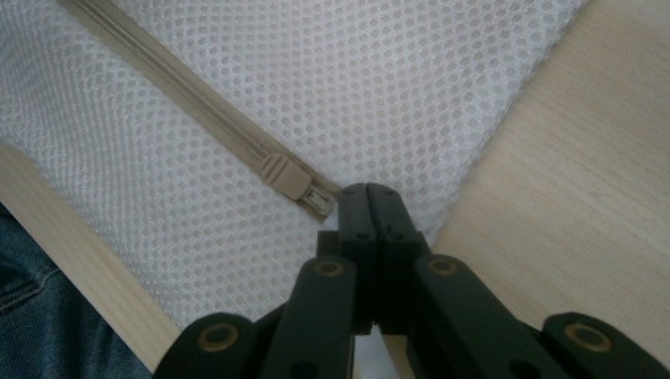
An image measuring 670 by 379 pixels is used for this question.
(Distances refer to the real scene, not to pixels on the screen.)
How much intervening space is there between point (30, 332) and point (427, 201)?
0.237m

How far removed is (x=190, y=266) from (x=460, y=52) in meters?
0.115

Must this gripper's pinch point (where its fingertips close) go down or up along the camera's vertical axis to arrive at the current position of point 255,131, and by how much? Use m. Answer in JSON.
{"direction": "up", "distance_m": 0.026}

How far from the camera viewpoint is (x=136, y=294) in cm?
13.2

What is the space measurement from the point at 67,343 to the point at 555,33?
274 millimetres

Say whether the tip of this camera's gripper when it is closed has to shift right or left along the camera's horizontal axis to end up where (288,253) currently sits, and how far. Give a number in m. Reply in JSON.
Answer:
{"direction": "left", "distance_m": 0.024}

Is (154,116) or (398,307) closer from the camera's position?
(398,307)

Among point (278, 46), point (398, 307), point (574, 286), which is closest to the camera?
point (398, 307)

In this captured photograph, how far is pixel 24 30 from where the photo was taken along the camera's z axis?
136 mm

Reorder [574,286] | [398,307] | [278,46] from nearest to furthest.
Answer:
[398,307], [574,286], [278,46]

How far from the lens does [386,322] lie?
71 millimetres

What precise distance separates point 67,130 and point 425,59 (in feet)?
0.450

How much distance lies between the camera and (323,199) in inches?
4.41

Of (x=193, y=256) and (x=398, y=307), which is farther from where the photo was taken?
(x=193, y=256)

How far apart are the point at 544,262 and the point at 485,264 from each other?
1.7cm

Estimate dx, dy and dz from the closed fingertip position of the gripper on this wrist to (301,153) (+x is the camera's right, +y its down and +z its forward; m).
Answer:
(-0.020, -0.018, 0.003)

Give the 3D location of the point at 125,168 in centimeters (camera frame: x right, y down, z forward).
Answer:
(-7.6, -0.8, 12.5)

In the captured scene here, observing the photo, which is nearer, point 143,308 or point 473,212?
point 473,212

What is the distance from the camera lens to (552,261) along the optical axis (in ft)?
0.338

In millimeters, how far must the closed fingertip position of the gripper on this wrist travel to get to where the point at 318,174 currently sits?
18

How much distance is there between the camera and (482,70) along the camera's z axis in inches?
4.19

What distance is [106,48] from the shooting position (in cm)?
13.0

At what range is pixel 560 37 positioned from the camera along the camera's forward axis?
10.3 cm

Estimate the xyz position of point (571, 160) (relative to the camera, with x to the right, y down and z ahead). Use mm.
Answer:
(72, -9, 103)

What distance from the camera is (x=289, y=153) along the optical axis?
116mm

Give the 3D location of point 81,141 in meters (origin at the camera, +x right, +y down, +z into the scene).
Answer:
(-0.097, -0.018, 0.131)

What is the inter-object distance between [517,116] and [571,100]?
1.6 centimetres
